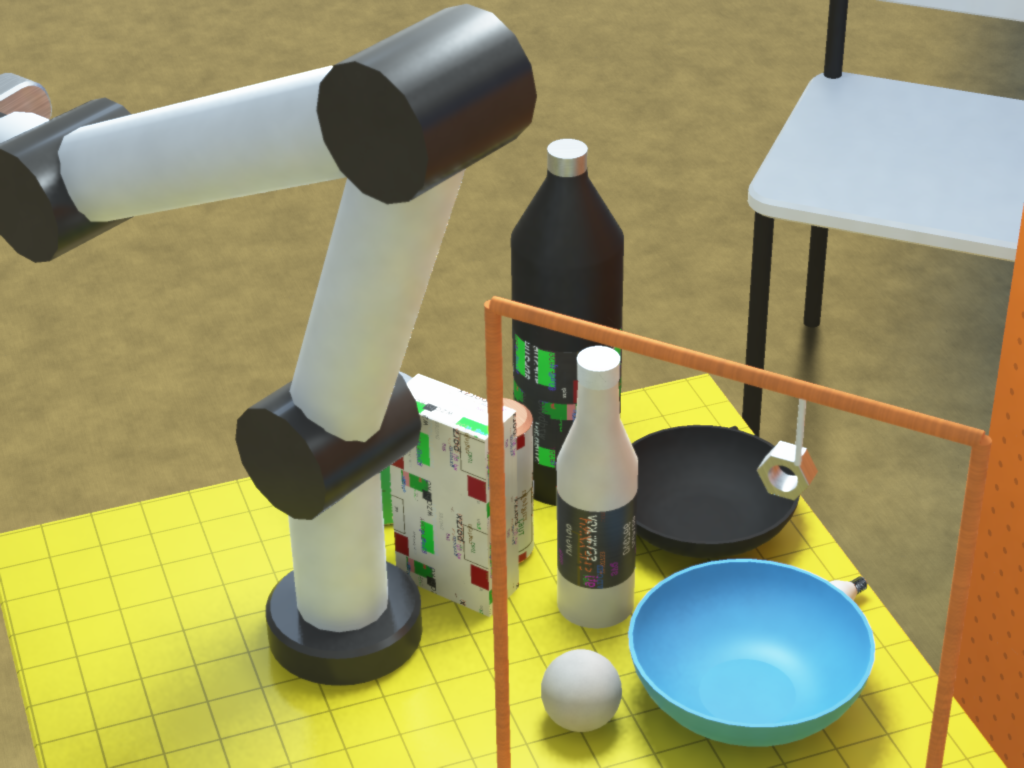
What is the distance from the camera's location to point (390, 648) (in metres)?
1.520

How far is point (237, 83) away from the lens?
416.4 cm

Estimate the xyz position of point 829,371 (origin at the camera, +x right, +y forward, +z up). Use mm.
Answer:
(512, 3319, 20)

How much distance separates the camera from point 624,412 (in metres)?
1.800

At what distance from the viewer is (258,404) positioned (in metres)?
1.424

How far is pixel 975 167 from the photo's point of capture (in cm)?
292.8

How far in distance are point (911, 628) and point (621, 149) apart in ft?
4.555

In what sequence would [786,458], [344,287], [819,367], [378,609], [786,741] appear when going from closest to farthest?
[786,458]
[344,287]
[786,741]
[378,609]
[819,367]

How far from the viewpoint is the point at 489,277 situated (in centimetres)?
356.2

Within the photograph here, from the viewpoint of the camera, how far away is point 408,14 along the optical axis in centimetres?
441.1

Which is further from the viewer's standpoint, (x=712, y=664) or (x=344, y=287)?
(x=712, y=664)

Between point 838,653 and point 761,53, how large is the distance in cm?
287.4

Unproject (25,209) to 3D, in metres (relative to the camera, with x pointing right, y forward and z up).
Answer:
(-0.345, 1.462, 0.124)

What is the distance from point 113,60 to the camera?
4255 millimetres

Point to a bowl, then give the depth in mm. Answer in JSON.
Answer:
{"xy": [706, 492], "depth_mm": 1701}

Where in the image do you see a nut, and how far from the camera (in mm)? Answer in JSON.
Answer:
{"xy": [781, 480], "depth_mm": 1101}

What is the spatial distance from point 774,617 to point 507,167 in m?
2.400

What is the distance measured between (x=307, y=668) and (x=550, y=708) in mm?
188

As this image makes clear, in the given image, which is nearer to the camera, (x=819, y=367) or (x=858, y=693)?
(x=858, y=693)
